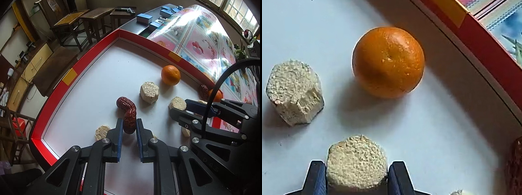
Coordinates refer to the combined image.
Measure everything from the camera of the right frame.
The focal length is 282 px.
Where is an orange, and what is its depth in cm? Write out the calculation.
Position in the image: (388, 61)
Edges: (388, 25), (388, 99)
Size in the image = 99 - 25 = 74 px
Actual size ≈ 3.3 cm
Depth = focal length * actual size / size in the image = 282 * 3.3 / 74 = 12.6 cm
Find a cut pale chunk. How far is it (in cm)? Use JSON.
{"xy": [296, 98], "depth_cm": 12.8}
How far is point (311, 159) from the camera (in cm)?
13.6
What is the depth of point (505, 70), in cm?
11.9
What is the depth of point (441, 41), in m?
0.15
